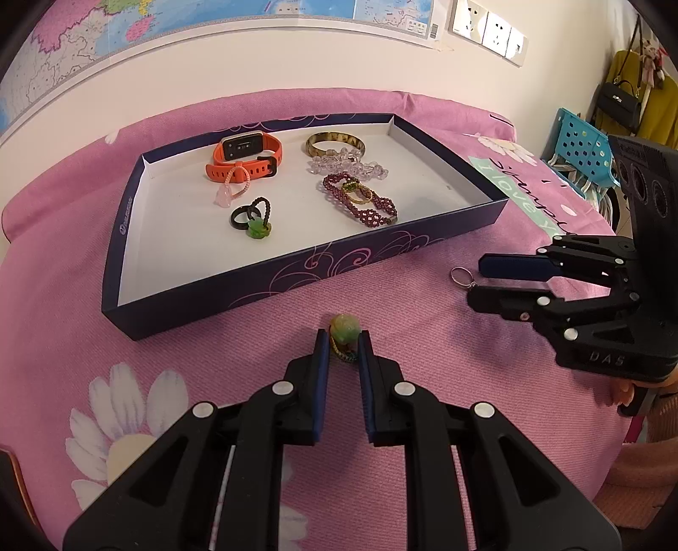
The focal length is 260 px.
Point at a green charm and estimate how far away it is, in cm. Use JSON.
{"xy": [344, 326], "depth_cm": 12.5}
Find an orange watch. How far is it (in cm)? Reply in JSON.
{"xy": [229, 150], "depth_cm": 21.3}
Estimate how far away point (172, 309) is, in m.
0.108
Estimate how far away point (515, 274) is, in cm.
15.1
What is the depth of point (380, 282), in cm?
15.5
